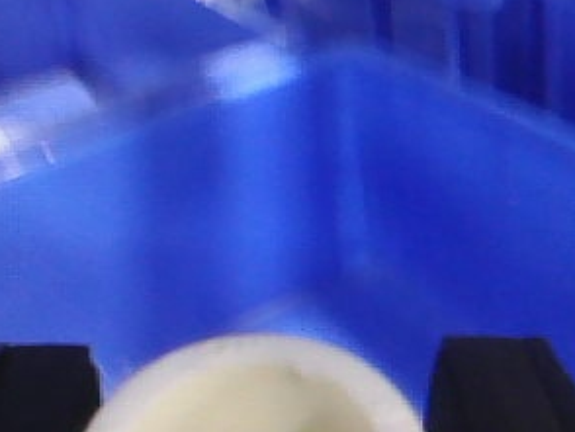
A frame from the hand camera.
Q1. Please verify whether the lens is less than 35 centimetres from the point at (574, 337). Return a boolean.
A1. false

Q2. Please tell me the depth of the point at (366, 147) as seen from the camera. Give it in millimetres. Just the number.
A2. 602

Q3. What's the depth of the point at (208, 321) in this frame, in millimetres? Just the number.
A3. 601

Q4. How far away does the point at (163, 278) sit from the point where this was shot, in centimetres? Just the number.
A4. 57.7

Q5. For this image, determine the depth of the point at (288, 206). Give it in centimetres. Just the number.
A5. 60.7

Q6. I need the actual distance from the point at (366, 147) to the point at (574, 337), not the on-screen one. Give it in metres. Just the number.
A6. 0.182

